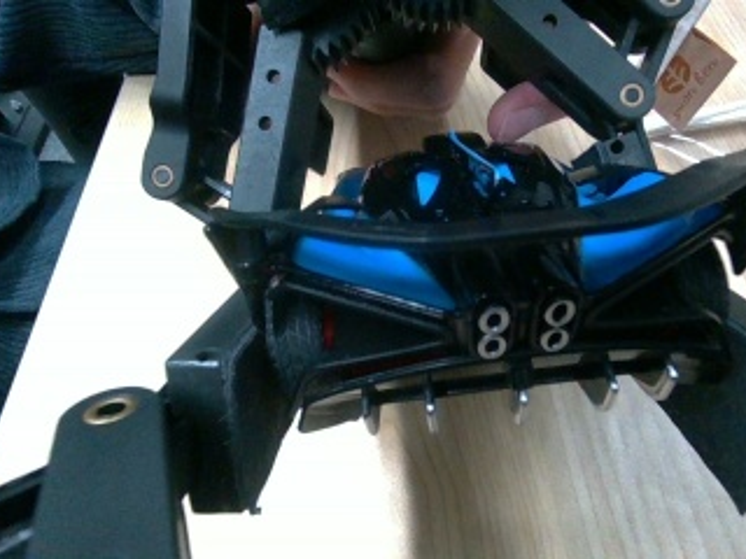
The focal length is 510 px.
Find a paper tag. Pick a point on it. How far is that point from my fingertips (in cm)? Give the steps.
Where the fingertips would meet: at (465, 318), depth ≈ 11.2 cm
Paper tag: at (700, 64), depth ≈ 16.2 cm
Ahead = object depth − fingertip depth = 16.2 − 11.2 = 5.0 cm
Right of the fingertips ≈ 8.0 cm
Down from the fingertips ≈ -7.8 cm
Straight-line distance = √(ahead² + right² + down²) = √(5.0² + 8.0² + (-7.8)²) = 12.2 cm
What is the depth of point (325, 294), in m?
0.075
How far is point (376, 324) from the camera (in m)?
0.079
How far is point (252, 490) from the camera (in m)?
0.077
